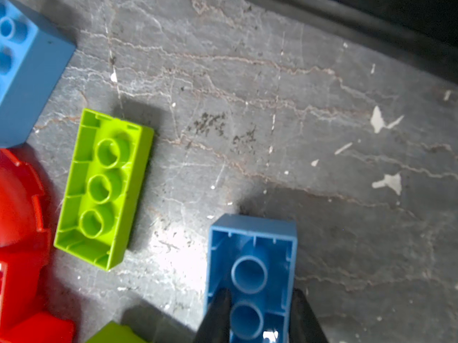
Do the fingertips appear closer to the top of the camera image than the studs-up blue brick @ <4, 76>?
No.
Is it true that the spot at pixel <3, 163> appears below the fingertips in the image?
No.
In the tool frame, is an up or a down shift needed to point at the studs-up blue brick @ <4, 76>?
The gripper should go up.
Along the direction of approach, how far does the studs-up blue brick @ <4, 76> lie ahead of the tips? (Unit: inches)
About 2.3 in.
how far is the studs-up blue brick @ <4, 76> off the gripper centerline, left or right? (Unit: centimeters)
11.9 cm left, roughly.
